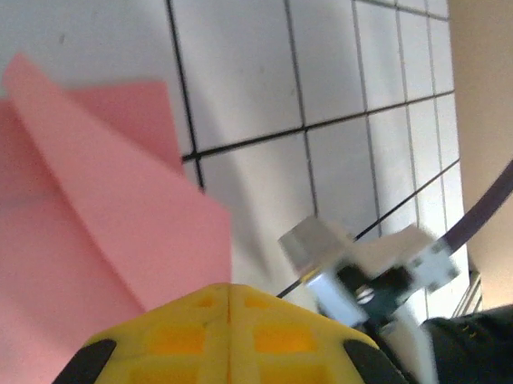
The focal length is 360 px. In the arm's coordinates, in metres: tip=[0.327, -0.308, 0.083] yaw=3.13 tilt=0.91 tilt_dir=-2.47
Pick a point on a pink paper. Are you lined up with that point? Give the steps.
Pink paper: pixel (70, 224)
Where the gripper would land if lowered vertically: (97, 262)
Offset right in the picture ≈ -0.011 m
Offset up in the picture ≈ 0.016 m
Picture right, in the arm's axes = (cos(yaw), sin(yaw)) = (cos(3.13), sin(3.13)) = (-1.000, 0.012)
Picture up, in the arm's axes = (-sin(yaw), cos(yaw)) = (-0.012, -1.000)
Move = offset right * picture right + offset up * picture up = -0.011 * (-1.000, 0.012) + 0.016 * (-0.012, -1.000) = (0.011, -0.016) m
Goal = tip + move = (0.327, -0.308) + (0.011, -0.016) = (0.338, -0.324) m
Distance to move = sqrt(0.011^2 + (-0.016)^2) = 0.019 m
Lined up (within 0.02 m)? 0.019 < 0.02, so yes
